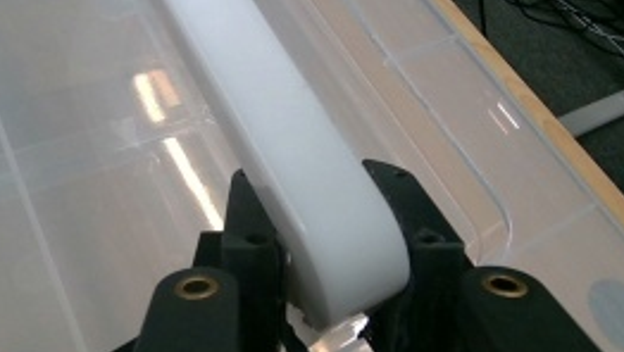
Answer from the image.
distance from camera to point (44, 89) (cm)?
Roughly 30.3 centimetres
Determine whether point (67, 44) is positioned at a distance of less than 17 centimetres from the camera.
No
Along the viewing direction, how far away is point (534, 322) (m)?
Roughly 0.065 metres
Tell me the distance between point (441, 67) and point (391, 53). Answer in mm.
Roughly 43 millimetres
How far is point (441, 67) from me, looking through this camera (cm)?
Roughly 42.5 centimetres
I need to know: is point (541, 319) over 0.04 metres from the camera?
Yes
